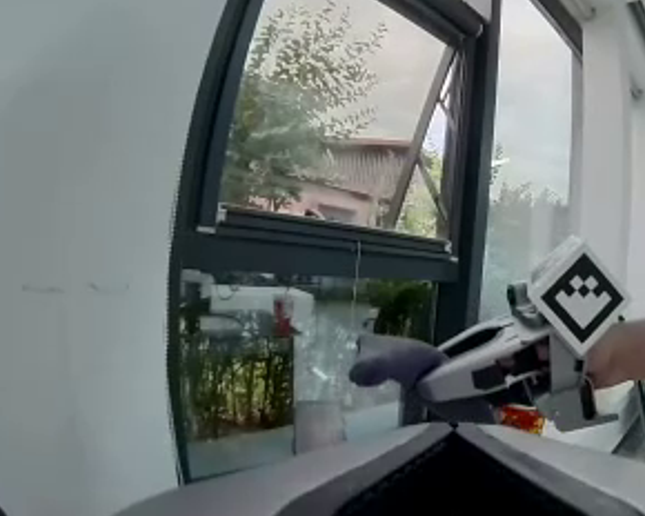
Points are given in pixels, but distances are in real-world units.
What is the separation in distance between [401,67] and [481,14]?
1.386 feet

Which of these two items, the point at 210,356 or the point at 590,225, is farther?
the point at 590,225

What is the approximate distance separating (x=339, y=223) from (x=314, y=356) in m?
0.448

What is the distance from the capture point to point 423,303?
1060 millimetres

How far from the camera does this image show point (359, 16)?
82.8 centimetres

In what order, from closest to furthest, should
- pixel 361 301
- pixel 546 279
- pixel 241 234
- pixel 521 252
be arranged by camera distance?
pixel 546 279 → pixel 241 234 → pixel 361 301 → pixel 521 252

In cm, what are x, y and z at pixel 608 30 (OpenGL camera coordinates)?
(137.6, 128.0, -113.3)

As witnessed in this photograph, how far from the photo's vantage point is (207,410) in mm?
882

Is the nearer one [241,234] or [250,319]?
[241,234]

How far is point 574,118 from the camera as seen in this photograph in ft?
5.033

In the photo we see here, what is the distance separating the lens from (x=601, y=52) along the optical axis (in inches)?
45.98

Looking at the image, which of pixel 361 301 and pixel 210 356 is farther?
pixel 361 301

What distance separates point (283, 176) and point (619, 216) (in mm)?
1415

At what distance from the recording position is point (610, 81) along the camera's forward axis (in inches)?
44.48

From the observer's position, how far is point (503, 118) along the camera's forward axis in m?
1.242

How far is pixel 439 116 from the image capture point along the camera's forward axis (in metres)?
0.958

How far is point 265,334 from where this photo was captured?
37.02 inches

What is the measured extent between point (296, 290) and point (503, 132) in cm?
108.3

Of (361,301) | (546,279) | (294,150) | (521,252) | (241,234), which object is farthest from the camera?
(521,252)

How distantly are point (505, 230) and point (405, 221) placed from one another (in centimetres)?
69.5

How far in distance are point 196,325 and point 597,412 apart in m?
0.843

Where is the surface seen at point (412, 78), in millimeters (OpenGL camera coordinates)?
(235, 537, -911)

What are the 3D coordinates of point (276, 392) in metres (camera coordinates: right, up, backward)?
(-0.145, -0.383, -0.973)
